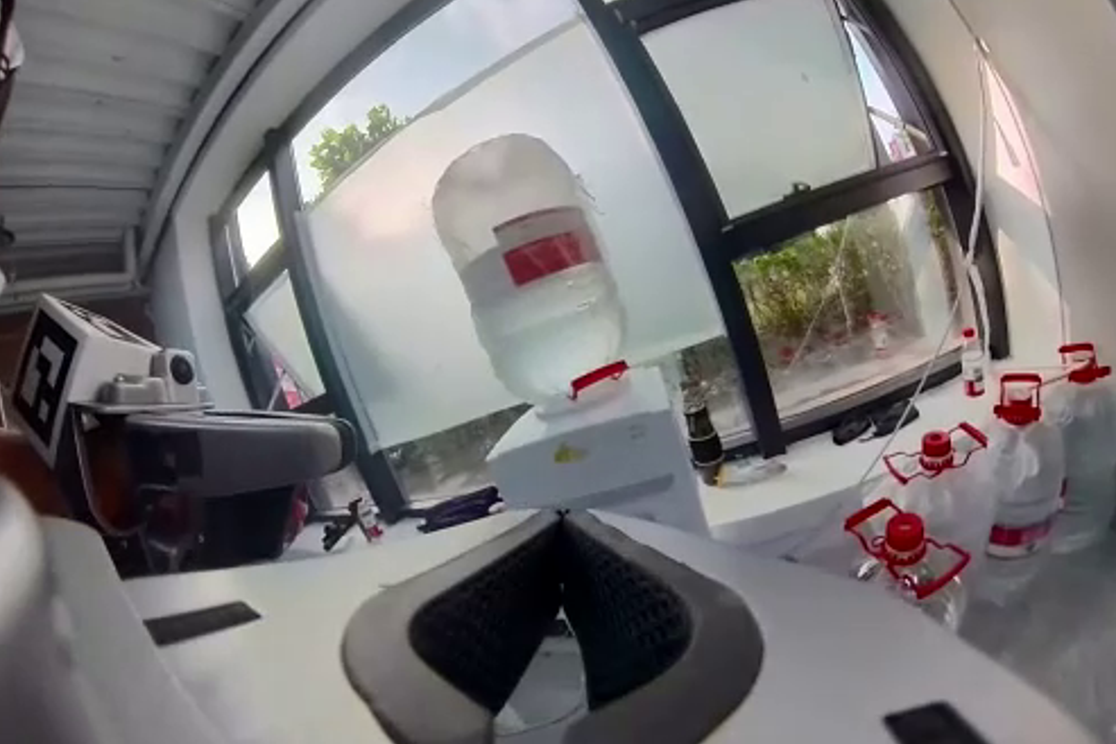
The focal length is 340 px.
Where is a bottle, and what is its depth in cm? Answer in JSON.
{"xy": [510, 211], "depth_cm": 50.3}
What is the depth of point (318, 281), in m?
1.47
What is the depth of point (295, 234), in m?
1.43
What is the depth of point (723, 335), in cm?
103.0
